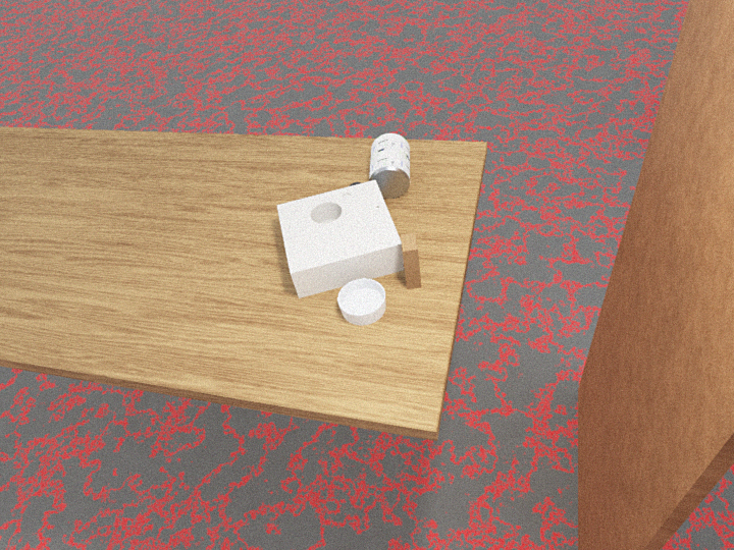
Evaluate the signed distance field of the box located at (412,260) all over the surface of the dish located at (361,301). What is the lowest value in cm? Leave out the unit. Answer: 3.9
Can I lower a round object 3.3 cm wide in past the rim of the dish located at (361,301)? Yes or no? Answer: yes
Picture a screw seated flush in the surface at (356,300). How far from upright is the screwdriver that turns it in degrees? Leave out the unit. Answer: 0
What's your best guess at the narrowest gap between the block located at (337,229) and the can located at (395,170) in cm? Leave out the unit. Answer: 1.3
